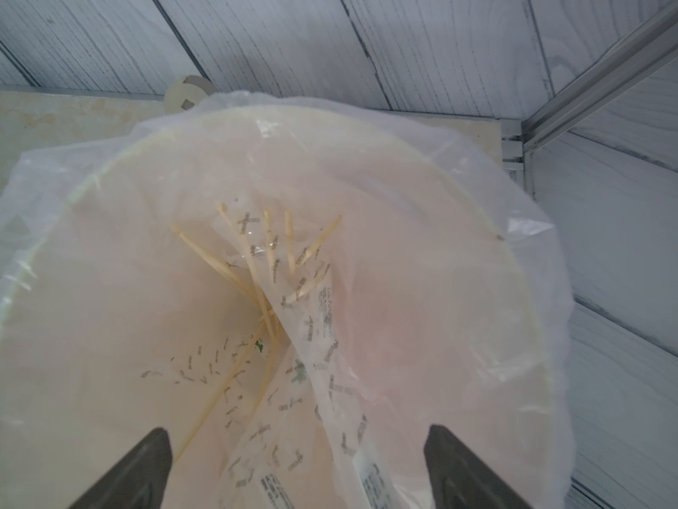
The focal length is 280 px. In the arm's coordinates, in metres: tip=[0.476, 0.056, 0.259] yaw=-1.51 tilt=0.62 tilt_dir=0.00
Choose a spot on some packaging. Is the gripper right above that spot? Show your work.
Packaging: pixel (86, 331)
Where the gripper would land: (301, 429)
Offset right in the image: about -0.092 m
Offset up in the image: about 0.030 m
Image right, in the arm's axes = (cos(yaw), sin(yaw)) = (cos(-1.51), sin(-1.51)) = (0.061, -0.998)
Image up, in the arm's axes = (-sin(yaw), cos(yaw)) = (0.998, 0.061)
Move = offset right * image right + offset up * image up = -0.092 * (0.061, -0.998) + 0.030 * (0.998, 0.061) = (0.024, 0.094) m
Target = tip + move = (0.476, 0.056) + (0.024, 0.094) = (0.500, 0.150) m
Distance to move = sqrt(0.024^2 + 0.094^2) = 0.097 m
Lined up (within 0.02 m)? 0.097 >= 0.02, so no
